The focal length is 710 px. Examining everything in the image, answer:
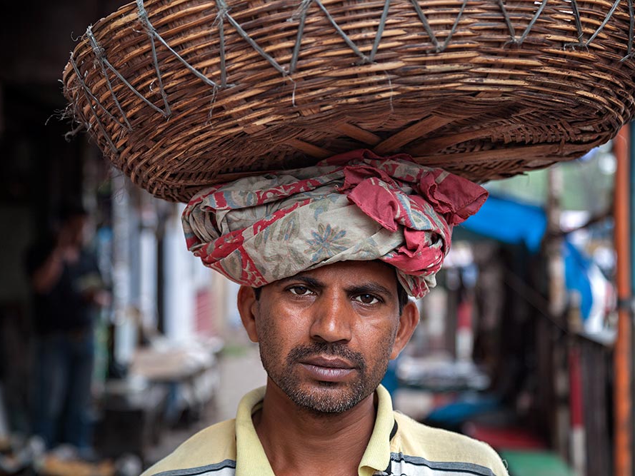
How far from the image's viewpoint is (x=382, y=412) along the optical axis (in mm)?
1713

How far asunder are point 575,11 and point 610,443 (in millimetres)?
3562

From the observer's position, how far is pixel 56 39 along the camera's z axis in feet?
14.5

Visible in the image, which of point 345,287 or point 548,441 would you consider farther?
point 548,441

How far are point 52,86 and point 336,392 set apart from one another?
416 centimetres

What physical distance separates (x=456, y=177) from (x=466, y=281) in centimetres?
985

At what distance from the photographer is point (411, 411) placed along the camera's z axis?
9.12 metres

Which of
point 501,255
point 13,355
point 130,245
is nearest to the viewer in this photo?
point 13,355

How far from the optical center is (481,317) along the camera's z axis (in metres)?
9.35

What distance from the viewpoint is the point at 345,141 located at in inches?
61.6

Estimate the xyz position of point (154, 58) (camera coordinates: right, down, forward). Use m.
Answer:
(-0.28, -0.31, 1.21)

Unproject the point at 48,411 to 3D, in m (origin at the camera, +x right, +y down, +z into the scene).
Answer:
(-2.21, 1.43, 5.83)

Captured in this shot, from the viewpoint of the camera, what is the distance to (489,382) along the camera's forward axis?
9014mm

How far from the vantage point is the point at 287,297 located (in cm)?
158

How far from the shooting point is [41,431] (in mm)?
5884

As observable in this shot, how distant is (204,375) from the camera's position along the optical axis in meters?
8.70

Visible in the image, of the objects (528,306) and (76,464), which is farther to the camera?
(528,306)

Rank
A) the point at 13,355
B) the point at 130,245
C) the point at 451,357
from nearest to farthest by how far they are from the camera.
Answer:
the point at 13,355 → the point at 130,245 → the point at 451,357

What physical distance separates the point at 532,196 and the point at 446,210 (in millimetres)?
22825

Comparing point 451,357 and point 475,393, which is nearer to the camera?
point 475,393

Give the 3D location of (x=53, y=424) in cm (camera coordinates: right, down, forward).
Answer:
(-221, 156, 590)

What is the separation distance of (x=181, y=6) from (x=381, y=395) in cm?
105

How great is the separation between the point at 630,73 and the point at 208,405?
818 cm
